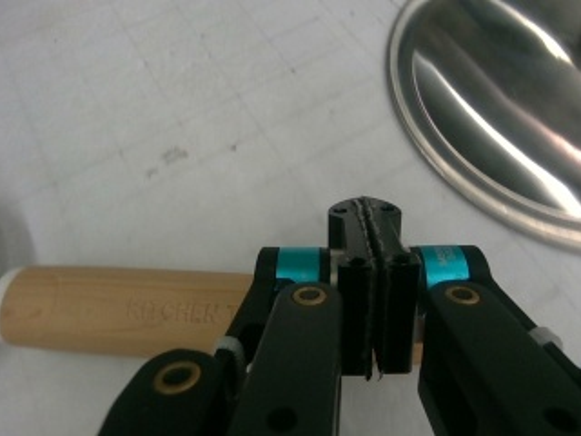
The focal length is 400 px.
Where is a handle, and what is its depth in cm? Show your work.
Location: (133, 313)
Edges: (116, 352), (120, 269)
Span in pixels = √((120 − 116)² + (352 − 269)²) = 83 px
Real span ≈ 2.2 cm
Depth = focal length × real span / span in pixels = 400 × 2.2 / 83 = 10.6 cm
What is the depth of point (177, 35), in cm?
16.3
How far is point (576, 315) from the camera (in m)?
0.113
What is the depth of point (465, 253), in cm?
7.7
